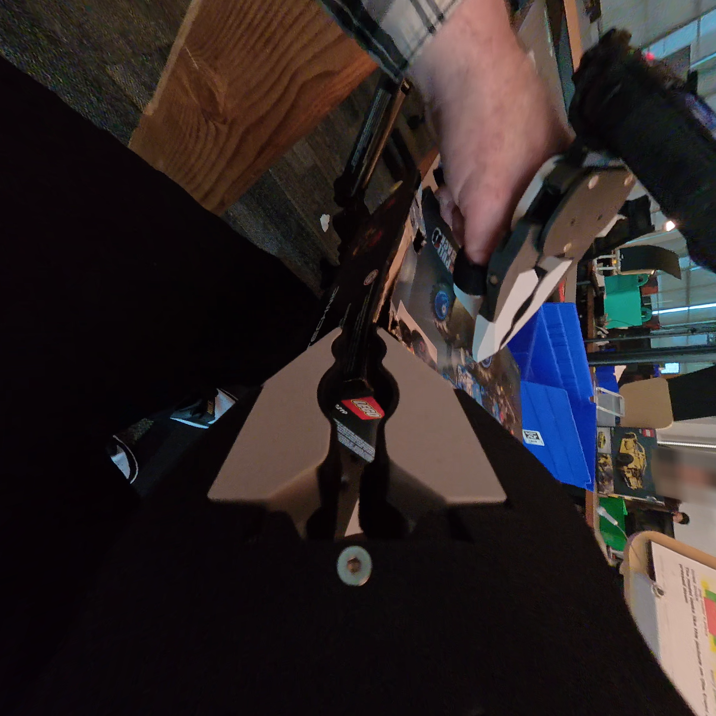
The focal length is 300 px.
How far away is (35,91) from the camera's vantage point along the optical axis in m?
0.203

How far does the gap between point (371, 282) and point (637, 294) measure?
3.412 m

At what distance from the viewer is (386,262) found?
15.9 cm

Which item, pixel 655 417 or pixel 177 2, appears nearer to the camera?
pixel 177 2

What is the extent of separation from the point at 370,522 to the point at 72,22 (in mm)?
1219

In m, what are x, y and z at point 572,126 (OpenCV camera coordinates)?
(0.108, -0.116, 0.151)

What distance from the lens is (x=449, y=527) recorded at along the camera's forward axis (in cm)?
5.9

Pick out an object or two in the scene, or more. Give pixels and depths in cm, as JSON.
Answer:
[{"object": "blue bin", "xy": [552, 392], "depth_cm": 43.9}, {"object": "clipboard", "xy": [678, 619], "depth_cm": 34.7}, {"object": "wooden panel", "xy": [240, 97], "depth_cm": 44.0}, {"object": "box", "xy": [360, 310], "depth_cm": 15.3}]

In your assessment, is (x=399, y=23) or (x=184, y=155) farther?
(x=184, y=155)

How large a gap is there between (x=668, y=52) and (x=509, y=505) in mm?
7944

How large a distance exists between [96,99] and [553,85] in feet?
4.600

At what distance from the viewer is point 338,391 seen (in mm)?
108

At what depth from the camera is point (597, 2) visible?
4137mm

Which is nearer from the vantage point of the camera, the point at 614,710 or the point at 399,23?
the point at 614,710

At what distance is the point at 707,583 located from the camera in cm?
37.0

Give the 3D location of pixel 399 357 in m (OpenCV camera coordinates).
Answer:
(0.015, 0.000, 0.109)

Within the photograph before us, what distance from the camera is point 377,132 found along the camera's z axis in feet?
0.991

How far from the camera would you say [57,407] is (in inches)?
7.28
